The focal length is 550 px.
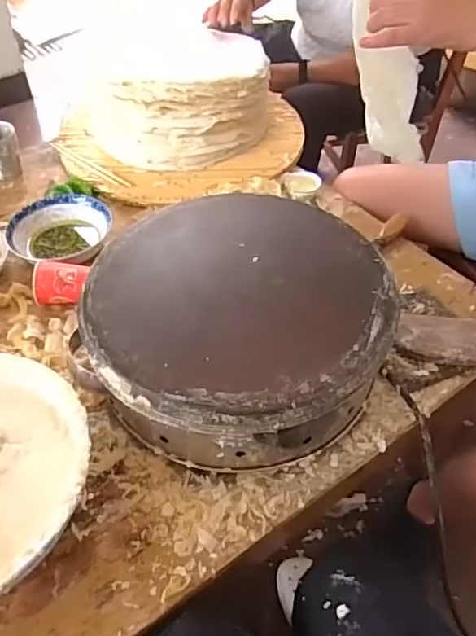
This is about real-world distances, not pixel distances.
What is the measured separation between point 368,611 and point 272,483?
18.5 cm

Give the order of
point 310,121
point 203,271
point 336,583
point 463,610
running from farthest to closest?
point 310,121 → point 463,610 → point 203,271 → point 336,583

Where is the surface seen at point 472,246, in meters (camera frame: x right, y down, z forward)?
(0.419, -0.128, 0.986)

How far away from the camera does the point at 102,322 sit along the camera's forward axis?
25.18 inches

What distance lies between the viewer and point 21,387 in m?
0.657

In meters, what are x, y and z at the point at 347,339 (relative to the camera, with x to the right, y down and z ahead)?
(0.122, 0.025, 0.612)

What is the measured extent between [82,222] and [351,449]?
622mm

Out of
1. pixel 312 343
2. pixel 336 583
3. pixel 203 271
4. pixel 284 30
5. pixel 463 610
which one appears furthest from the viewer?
pixel 284 30

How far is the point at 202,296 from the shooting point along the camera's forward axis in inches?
25.68

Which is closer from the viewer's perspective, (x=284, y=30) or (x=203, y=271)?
(x=203, y=271)

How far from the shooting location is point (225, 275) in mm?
675

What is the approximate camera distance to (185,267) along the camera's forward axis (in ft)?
2.245

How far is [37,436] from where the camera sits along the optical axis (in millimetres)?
633

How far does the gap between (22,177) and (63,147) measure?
0.111 meters

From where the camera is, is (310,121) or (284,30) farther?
(284,30)

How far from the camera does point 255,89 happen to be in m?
1.072

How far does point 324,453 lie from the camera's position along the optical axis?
67.5 centimetres

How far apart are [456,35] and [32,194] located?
817 millimetres

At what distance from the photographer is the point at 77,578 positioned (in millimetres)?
588

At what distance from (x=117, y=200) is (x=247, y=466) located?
63.1 centimetres

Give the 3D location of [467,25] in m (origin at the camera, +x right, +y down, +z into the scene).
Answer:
(0.218, -0.277, 0.527)

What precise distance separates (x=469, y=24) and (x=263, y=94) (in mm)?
628
